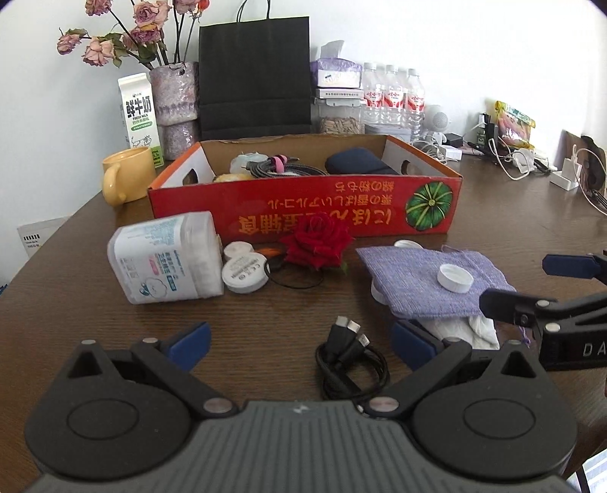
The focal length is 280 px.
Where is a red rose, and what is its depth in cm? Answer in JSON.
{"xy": [319, 238], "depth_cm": 23.0}
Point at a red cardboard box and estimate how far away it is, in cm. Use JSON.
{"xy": [262, 209], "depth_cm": 26.2}
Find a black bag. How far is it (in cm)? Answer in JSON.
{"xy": [253, 81], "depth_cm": 53.9}
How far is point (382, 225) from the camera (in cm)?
28.7
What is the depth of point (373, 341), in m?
0.184
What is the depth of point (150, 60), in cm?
46.3
